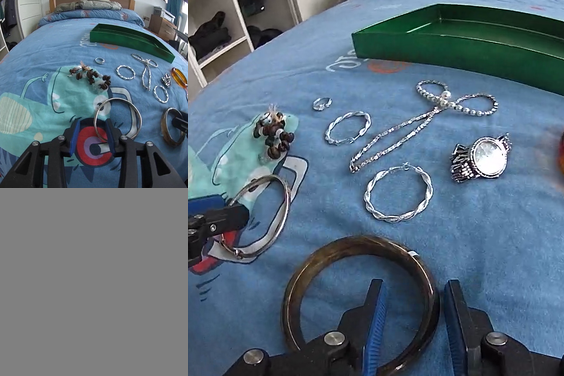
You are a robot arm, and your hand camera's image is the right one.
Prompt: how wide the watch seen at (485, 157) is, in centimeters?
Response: ~2.3 cm

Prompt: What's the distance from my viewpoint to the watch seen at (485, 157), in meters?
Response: ~0.150 m

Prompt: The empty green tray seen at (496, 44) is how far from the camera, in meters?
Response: ~0.193 m

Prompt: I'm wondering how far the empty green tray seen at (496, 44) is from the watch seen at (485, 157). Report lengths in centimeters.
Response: ~12.9 cm

